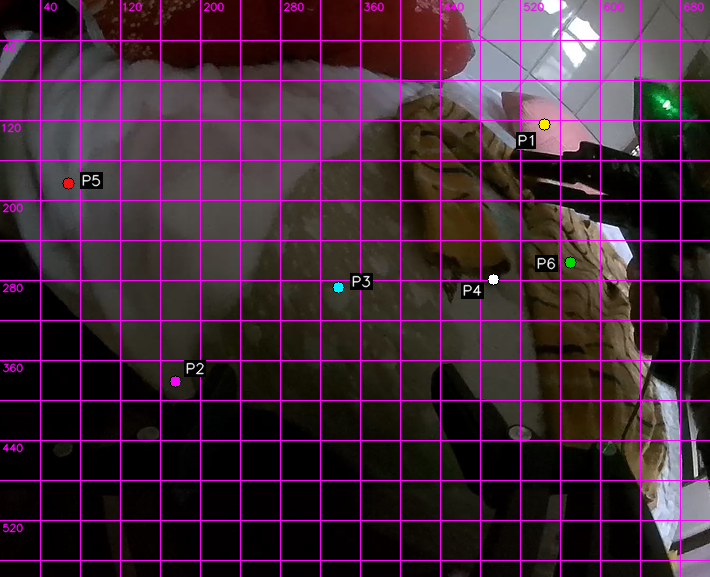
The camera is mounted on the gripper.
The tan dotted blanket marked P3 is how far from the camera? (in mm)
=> 164 mm
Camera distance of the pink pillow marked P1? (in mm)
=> 576 mm
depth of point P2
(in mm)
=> 223 mm
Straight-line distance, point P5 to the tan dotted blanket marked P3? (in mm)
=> 196 mm
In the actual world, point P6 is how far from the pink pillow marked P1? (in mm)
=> 454 mm
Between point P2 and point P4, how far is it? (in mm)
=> 256 mm
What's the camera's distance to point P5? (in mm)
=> 146 mm
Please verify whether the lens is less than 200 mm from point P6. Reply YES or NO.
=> NO
